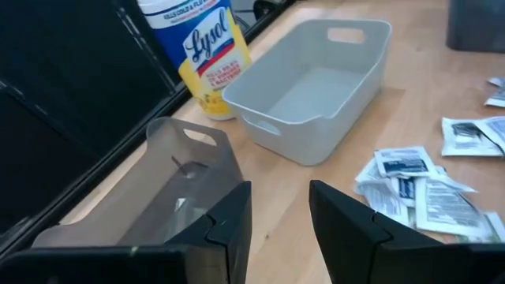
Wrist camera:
1. In the left-right direction, how far is the white packet at column 467, row 142 from the fingers?
0.20 m right
2. how far ahead of the gripper tips is the white packet at column 467, row 142 along its axis
about 0.14 m
